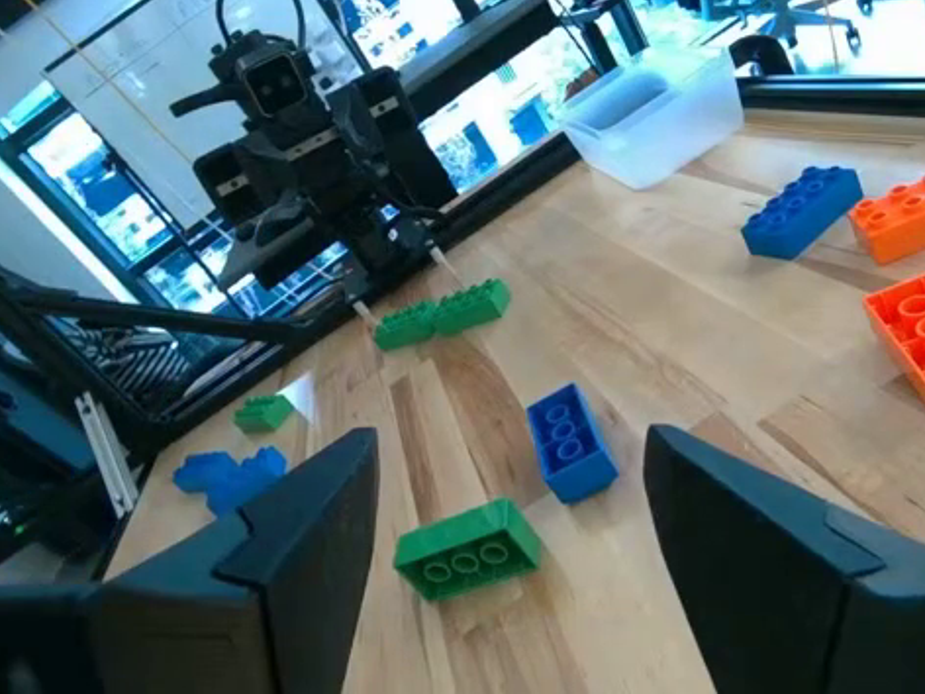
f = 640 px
how much do we shift the wrist sideways to center the fingers on the blue block at 567,440
Report lengths in meters.
=> right by 0.044 m
How much should the hand move in the plane perpendicular to the gripper's axis to point right at the green block at 467,544? Report lengths in meters.
=> left by 0.008 m, down by 0.137 m
Tell me the along-axis distance from the gripper's tips to the green block at 467,544. Report lengths in meters.
=> 0.149 m
Distance the end effector must still advance to draw level with the blue block at 567,440? Report lengths in meters.
=> 0.190 m
